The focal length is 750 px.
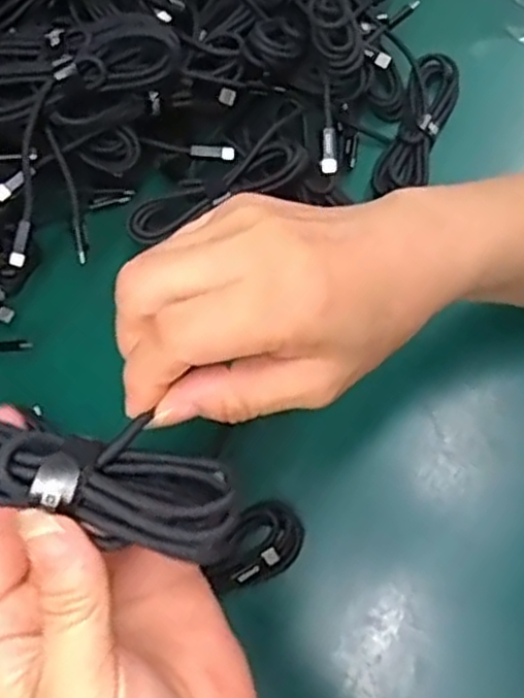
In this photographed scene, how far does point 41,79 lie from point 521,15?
32.1 cm

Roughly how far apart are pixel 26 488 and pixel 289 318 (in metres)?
0.09

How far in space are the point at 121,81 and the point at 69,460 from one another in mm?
232

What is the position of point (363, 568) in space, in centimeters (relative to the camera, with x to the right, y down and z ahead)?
(9.9, 20.3, 74.8)

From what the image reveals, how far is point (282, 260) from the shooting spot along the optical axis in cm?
22.9

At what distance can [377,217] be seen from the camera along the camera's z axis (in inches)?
10.58

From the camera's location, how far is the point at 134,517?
24.4 cm

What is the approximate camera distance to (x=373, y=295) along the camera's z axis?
0.811 ft

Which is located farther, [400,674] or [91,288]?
[91,288]

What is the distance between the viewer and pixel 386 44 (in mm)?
477

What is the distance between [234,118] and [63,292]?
0.15 meters

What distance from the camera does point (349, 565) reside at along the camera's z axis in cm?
75.4

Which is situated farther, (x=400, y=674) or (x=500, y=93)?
(x=500, y=93)

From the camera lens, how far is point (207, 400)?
25.6cm

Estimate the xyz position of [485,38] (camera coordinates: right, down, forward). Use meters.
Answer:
(0.158, -0.219, 0.490)

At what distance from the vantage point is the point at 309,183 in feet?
1.42

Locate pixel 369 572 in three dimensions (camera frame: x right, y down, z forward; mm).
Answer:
(105, 207, 746)

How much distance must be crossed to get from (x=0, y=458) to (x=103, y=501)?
33 millimetres

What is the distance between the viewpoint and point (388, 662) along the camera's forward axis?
0.41 m

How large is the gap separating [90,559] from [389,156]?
11.95 inches
